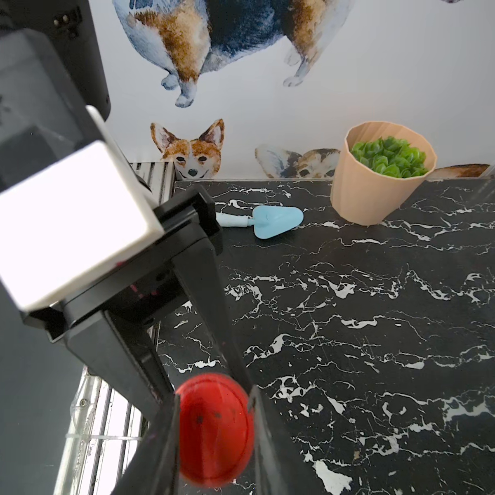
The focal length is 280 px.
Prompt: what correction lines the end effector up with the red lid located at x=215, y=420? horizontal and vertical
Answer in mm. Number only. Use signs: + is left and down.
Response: [1, 1]

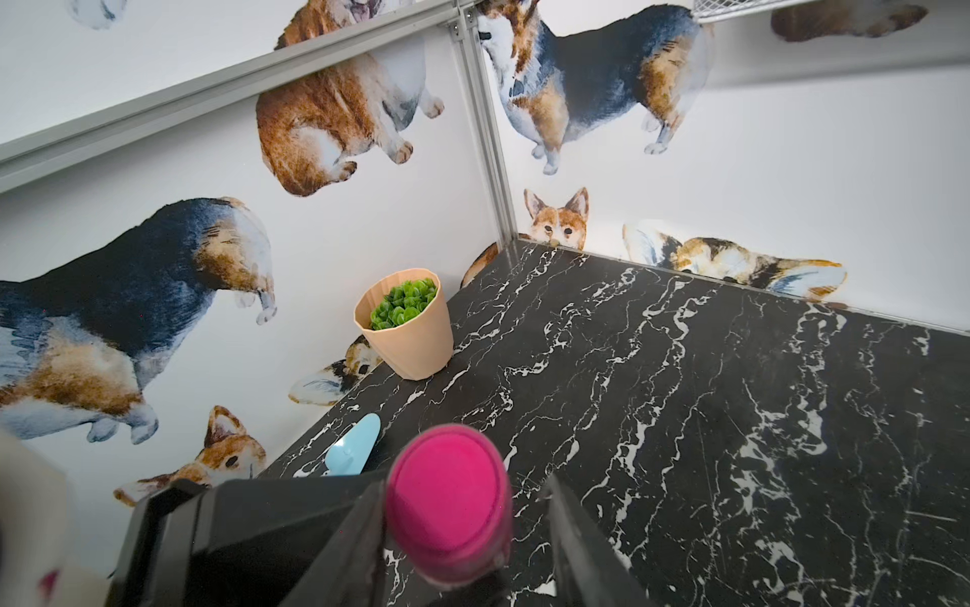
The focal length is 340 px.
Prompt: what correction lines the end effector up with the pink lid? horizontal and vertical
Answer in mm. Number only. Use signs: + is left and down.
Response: [6, -12]

